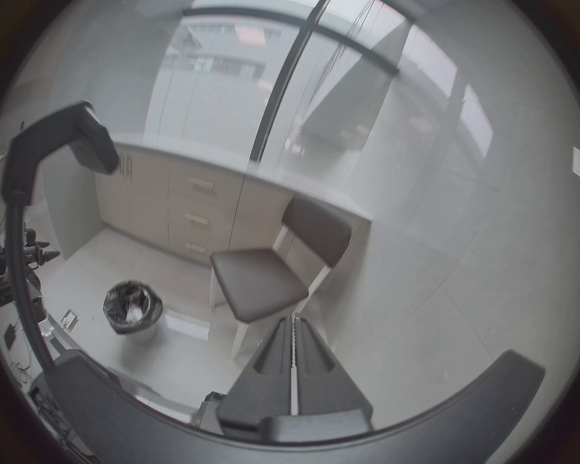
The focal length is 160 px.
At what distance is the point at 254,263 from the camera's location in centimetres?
74.7

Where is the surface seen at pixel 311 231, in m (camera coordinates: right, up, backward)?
(0.096, 0.003, -0.723)

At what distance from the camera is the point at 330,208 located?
2.854ft

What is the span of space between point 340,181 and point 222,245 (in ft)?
3.582

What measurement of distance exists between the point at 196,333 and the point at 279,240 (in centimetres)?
73.1

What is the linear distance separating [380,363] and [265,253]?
818 millimetres

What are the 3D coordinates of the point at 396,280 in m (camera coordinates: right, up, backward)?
(0.502, -0.231, -0.639)

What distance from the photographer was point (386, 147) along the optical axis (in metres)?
0.882

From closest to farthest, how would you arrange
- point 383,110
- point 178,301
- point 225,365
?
point 225,365
point 178,301
point 383,110

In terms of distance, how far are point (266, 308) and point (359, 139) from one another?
1.380 metres

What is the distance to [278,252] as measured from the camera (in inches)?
39.82

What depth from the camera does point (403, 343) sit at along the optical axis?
0.478 meters

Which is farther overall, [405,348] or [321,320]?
[321,320]

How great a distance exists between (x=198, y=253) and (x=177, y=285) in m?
0.269

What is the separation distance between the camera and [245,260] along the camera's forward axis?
73.8 centimetres

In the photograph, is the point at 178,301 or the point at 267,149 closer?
the point at 178,301

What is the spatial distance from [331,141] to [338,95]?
0.371m

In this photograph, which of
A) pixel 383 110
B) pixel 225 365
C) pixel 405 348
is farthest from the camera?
pixel 383 110

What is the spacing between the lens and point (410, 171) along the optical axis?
0.671m

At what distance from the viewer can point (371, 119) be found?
41.01 inches

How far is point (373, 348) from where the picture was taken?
0.613m

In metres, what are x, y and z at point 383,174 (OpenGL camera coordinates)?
(0.600, 0.372, -0.884)

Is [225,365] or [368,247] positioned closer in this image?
[225,365]
